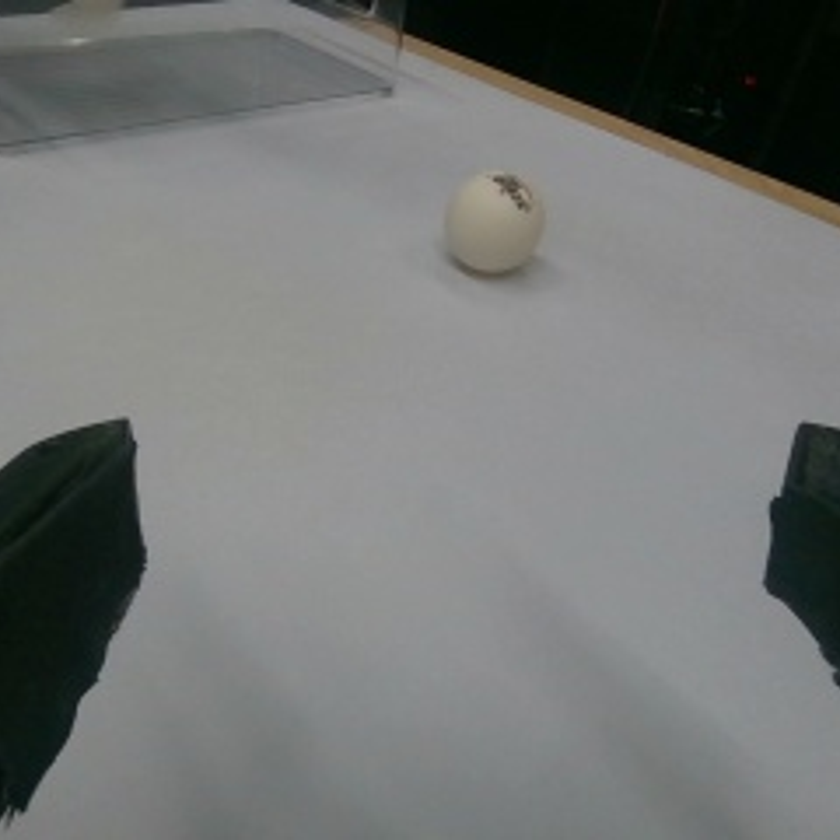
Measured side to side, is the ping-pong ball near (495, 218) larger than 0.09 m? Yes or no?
no
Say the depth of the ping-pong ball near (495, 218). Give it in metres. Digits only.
0.288
